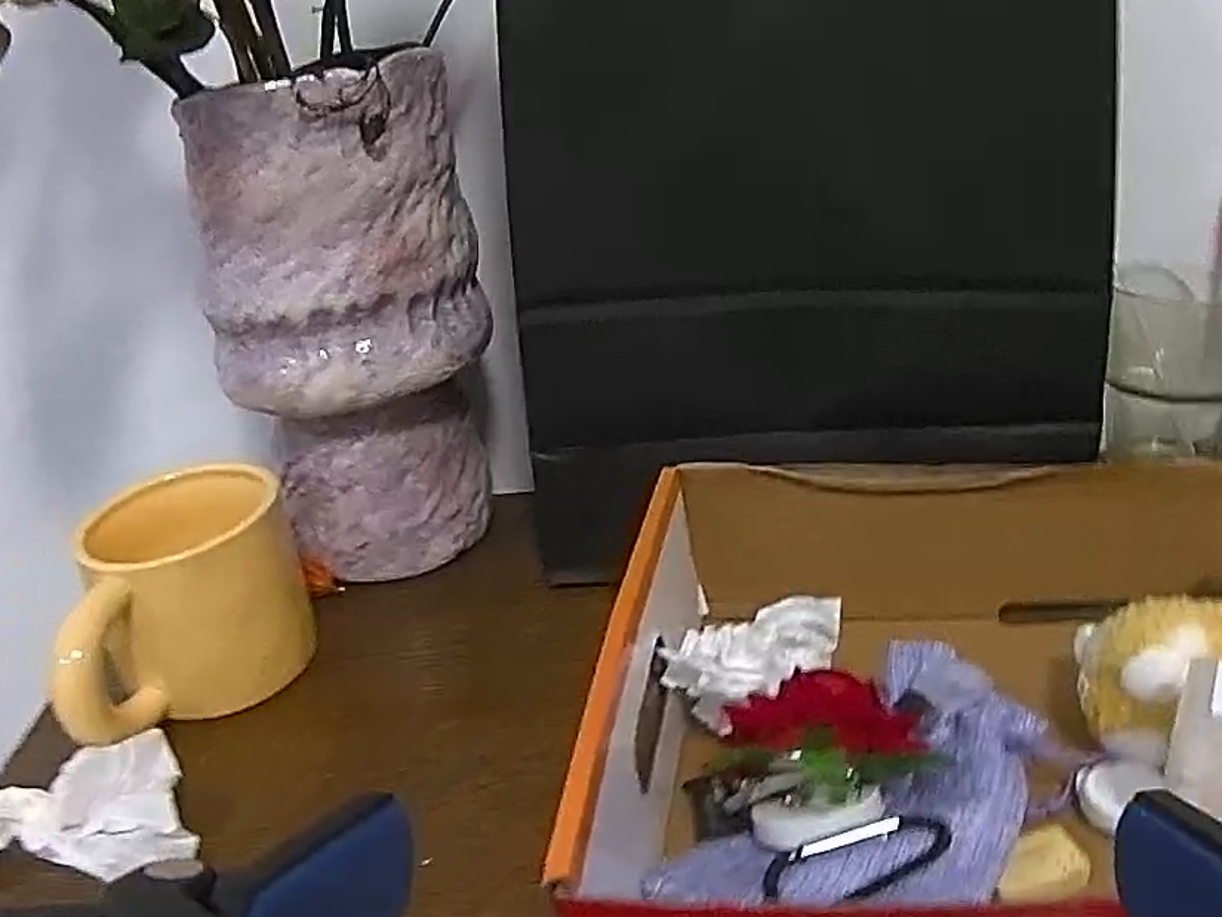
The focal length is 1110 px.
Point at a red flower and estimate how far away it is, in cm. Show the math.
Location: (816, 710)
Edge pixels: (729, 708), (908, 715)
Span in the image = √((908 − 729)² + (715 − 708)²) = 179 px
Actual span ≈ 5.3 cm
Depth = focal length × actual span ÷ span in the image = 1110 × 5.3 ÷ 179 = 32.9 cm
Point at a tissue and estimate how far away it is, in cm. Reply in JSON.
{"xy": [108, 817], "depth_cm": 34.0}
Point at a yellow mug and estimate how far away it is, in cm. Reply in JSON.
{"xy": [191, 569], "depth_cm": 38.9}
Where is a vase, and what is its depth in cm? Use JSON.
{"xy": [347, 308], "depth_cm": 43.3}
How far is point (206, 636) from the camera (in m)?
0.402
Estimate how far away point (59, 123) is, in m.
0.499
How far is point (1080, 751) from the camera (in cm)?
35.9
